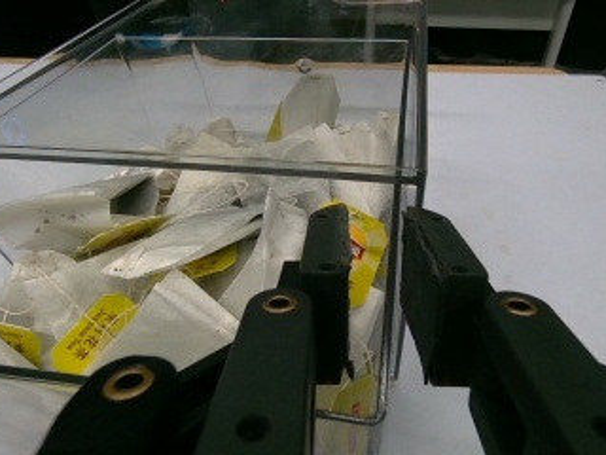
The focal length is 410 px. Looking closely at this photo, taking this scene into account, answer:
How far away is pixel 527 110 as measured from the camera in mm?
323

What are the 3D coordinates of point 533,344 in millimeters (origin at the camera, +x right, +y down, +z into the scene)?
(34, 17, 58)

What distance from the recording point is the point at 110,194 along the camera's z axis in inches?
5.72

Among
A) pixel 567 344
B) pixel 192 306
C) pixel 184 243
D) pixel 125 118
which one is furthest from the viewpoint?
pixel 125 118

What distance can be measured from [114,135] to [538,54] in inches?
81.37

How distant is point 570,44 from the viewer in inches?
66.04

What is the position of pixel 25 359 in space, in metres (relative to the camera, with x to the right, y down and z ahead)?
(-0.079, 0.038, 0.126)

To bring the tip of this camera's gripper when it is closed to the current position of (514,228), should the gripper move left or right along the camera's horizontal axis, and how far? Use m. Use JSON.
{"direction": "right", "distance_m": 0.105}

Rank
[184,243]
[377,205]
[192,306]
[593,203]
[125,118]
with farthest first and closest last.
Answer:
1. [593,203]
2. [125,118]
3. [377,205]
4. [184,243]
5. [192,306]

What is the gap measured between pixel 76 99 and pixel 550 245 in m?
0.25

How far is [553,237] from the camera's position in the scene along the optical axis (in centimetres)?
22.4

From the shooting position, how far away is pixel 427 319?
0.256 feet

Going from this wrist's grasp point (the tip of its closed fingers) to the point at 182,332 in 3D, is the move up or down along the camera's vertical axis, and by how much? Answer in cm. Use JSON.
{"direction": "down", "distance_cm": 1.8}

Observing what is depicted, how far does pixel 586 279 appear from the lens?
0.20 metres

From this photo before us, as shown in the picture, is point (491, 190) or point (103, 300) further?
point (491, 190)

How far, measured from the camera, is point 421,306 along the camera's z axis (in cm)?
8.1

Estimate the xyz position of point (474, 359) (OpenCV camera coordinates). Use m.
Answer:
(0.032, 0.024, 0.074)

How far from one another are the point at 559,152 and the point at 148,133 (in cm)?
27.2

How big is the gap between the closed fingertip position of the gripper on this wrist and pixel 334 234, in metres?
0.03

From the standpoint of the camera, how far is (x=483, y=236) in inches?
9.08

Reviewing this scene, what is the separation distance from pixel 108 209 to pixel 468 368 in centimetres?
12.0

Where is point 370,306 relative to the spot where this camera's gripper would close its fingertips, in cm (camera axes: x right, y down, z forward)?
(-0.1, 1.6, 0.3)

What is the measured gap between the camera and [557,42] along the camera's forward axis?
1493 millimetres

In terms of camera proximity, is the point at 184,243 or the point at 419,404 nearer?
the point at 184,243

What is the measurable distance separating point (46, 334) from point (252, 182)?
3.22 inches

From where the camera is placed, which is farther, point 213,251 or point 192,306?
point 213,251
